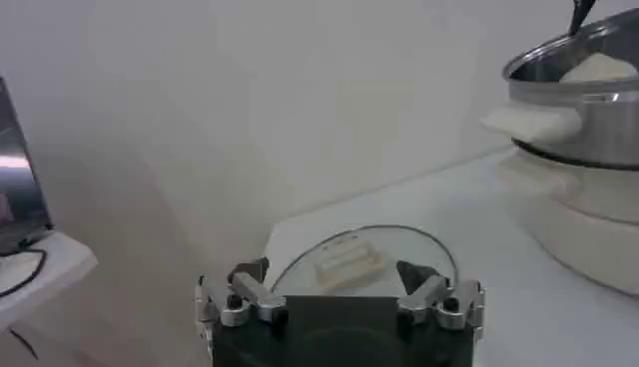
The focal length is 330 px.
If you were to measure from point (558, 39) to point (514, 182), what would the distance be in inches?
8.84

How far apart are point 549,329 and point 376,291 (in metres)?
0.196

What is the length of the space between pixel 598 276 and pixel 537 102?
18.7 cm

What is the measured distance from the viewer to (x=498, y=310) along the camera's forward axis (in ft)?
1.180

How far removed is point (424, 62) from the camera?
62.3 centimetres

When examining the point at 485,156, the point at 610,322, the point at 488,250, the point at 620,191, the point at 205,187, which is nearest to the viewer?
the point at 620,191

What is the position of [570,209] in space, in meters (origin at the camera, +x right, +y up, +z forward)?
(0.247, -0.026, 0.319)

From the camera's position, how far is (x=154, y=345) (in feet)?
3.183

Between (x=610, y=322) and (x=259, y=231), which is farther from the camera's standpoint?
(x=259, y=231)

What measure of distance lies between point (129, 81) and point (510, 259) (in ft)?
2.412

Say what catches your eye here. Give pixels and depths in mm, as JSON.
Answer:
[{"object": "cover", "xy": [399, 249], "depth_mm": 517}, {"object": "steamer", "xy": [590, 120], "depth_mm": 255}]

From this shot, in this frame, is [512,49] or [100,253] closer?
[512,49]

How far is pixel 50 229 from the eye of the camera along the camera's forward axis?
561mm

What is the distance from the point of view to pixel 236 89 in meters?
0.657

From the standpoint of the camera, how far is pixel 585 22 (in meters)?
0.591

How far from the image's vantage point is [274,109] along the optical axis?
67.2cm

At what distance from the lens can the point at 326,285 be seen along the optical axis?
1.545 feet

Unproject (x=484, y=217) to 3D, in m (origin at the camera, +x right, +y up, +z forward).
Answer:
(0.260, -0.053, 0.509)
